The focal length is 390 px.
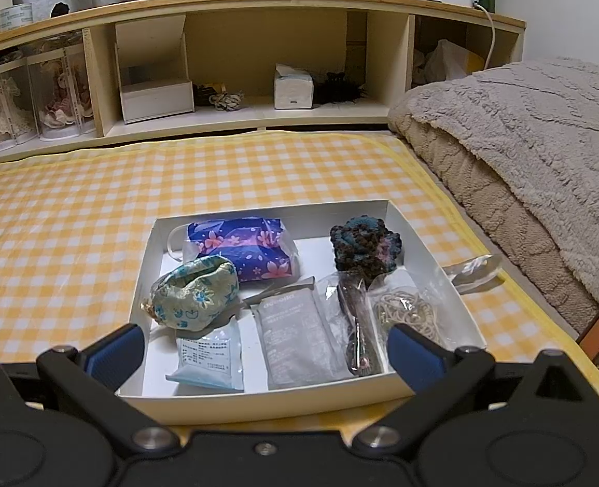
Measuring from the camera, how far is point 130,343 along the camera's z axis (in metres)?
0.12

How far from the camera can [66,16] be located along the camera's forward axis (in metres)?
0.57

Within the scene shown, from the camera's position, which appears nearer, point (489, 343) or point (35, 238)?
point (489, 343)

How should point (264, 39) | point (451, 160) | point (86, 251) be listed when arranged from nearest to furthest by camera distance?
1. point (86, 251)
2. point (451, 160)
3. point (264, 39)

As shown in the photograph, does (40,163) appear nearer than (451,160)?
No

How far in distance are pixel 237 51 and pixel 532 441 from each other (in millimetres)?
1046

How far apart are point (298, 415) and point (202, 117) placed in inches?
28.09

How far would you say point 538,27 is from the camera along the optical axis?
726mm

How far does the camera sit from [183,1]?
0.62 m

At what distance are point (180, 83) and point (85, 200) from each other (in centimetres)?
40.1

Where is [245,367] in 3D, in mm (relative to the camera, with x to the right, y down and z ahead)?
(-50, 118, 352)

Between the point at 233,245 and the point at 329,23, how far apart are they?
0.81m

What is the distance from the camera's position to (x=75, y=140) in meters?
0.74

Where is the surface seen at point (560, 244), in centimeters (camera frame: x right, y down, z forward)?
(34.1, 0.4, 41.8)

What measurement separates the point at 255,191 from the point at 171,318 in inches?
12.53

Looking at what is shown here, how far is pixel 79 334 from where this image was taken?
376 millimetres

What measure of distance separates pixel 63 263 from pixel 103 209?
135mm

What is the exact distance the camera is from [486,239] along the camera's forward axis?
554 millimetres

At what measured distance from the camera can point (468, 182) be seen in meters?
0.59

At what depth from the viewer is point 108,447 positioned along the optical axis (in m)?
0.05

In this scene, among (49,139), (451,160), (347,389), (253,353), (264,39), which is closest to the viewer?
(347,389)

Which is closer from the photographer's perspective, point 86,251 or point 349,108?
point 86,251

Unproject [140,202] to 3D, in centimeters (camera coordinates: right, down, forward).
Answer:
(-25.9, -6.7, 58.9)
